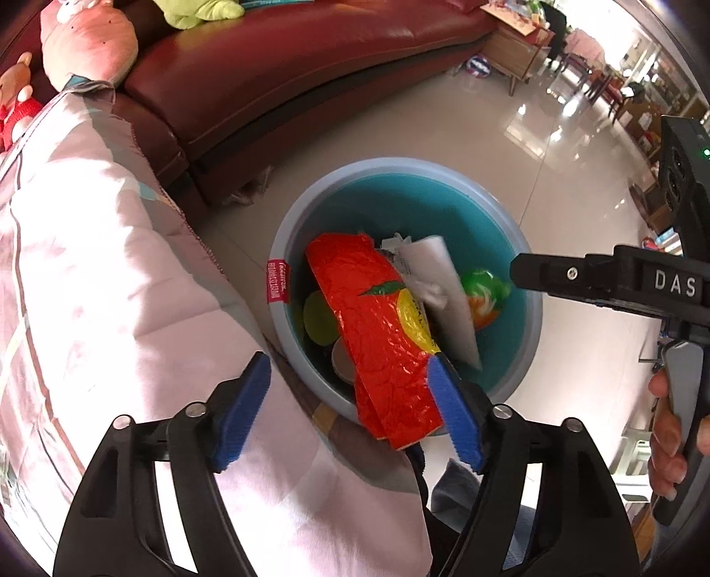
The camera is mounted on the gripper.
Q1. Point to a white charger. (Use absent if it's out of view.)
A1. absent

Q2. What depth does the camera see the spot at (306, 112) at in metres?
A2. 0.542 m.

Q3. Find a red wrapper and give the pixel. (Use absent if it's out of view.)
A3. (382, 337)

Q4. Estimate, in the real 3D scene, the distance from the spot at (376, 489) to the spot at (133, 323). [metres]
A4. 0.161 m.

